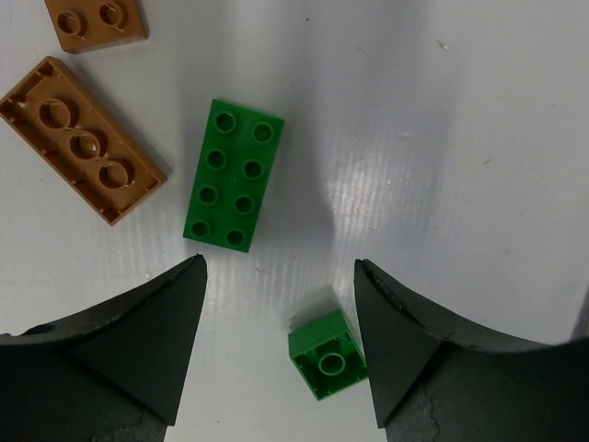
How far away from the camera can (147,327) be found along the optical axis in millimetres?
92

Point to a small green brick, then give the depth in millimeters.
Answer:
[328, 354], 175 millimeters

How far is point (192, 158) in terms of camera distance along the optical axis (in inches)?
6.43

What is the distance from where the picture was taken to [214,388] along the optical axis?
203mm

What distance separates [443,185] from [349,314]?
8.2 cm

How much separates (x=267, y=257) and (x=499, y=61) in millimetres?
140

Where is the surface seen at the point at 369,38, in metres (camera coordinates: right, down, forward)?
(0.033, -0.079, 0.153)

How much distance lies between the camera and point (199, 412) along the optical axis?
20.8 cm

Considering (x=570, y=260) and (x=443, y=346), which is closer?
(x=443, y=346)

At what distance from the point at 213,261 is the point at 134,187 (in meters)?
0.050

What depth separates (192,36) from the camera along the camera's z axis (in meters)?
0.148

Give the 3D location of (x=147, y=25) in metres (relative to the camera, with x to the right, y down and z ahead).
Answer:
(-0.060, -0.081, 0.146)

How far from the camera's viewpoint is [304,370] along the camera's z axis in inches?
6.92

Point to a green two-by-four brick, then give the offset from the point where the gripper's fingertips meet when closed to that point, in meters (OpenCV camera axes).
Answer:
(233, 174), offset (-0.021, -0.039, 0.012)

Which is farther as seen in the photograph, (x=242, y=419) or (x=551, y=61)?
(x=242, y=419)

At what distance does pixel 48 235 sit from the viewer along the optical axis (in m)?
0.170

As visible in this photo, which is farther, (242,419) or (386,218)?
(242,419)

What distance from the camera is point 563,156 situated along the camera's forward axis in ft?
0.576

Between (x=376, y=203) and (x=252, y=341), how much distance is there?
3.87 inches
